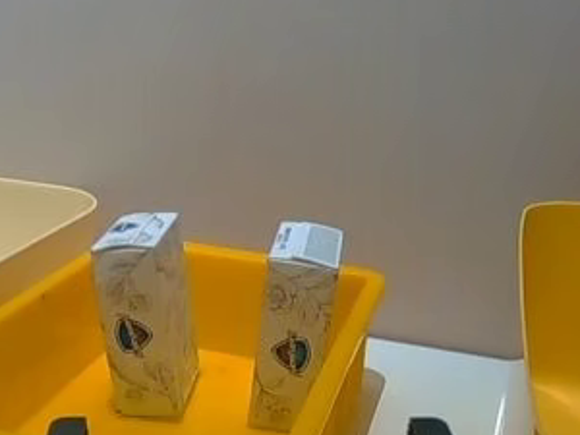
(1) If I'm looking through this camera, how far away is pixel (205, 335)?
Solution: The camera is 48.4 cm from pixel (205, 335).
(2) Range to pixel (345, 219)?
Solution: It's roughly 52.3 cm from the lens.
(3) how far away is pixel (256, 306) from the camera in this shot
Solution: It's roughly 47.0 cm from the lens.
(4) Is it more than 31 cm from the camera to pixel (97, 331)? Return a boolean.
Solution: True
